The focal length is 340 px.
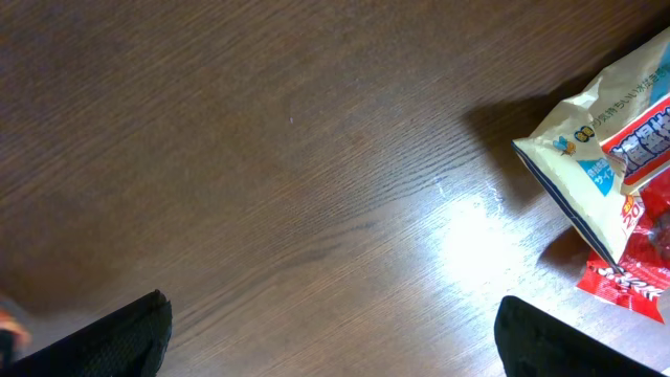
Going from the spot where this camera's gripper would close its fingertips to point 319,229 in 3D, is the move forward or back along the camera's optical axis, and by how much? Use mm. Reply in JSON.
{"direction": "forward", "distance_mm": 202}

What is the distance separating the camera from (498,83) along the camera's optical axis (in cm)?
28.7

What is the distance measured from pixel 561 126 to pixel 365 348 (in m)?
0.27

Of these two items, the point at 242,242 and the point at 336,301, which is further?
the point at 336,301

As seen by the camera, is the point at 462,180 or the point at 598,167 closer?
the point at 598,167

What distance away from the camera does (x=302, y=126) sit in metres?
0.27

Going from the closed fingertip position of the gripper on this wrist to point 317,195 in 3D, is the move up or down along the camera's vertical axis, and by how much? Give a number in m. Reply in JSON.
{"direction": "up", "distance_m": 0.028}

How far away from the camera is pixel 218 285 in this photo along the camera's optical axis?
29.7 cm

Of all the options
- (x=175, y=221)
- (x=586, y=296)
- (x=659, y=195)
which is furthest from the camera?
(x=586, y=296)

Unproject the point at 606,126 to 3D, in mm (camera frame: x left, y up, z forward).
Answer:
(-227, 51, 277)

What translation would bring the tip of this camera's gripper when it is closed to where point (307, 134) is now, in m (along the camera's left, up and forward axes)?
(0.020, 0.078, 0.180)

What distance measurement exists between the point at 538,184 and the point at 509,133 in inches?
2.41

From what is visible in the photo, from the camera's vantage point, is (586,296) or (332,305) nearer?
(332,305)

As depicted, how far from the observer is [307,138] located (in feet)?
0.90

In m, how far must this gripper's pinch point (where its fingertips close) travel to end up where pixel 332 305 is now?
0.24

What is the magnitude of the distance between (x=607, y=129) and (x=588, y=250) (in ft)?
0.46

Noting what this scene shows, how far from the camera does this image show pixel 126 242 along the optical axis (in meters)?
0.28

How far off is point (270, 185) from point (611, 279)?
1.124 ft

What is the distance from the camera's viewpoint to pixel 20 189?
25.4cm

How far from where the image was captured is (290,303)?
31.2 cm

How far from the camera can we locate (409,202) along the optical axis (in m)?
0.30

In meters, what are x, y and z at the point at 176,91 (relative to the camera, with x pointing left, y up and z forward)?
(0.116, 0.072, 0.252)

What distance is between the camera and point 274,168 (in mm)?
277

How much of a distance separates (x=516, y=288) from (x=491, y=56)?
0.756ft

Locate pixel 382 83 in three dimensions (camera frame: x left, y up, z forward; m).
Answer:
(-0.041, 0.084, 0.272)

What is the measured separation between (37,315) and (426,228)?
34.1 cm

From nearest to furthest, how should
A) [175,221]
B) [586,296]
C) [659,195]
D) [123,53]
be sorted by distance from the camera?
[123,53] < [175,221] < [659,195] < [586,296]
